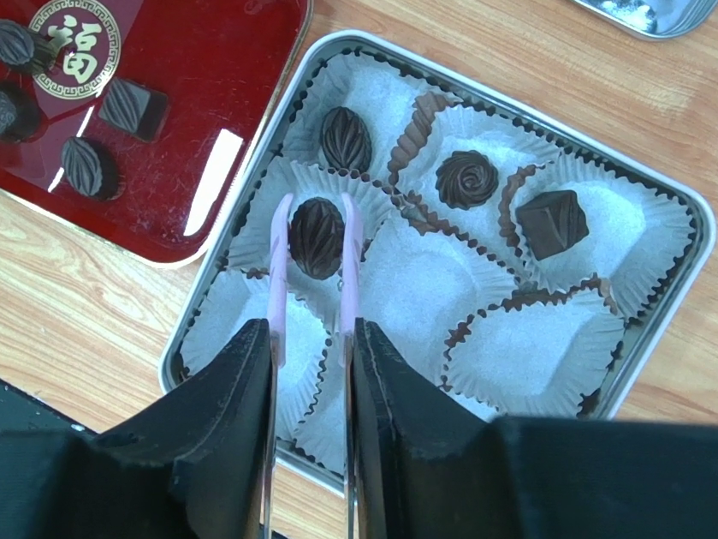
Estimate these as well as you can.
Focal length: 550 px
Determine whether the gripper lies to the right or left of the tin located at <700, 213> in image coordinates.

Left.

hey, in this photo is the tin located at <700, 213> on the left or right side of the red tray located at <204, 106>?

Right.

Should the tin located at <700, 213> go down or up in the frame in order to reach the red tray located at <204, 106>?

Up.

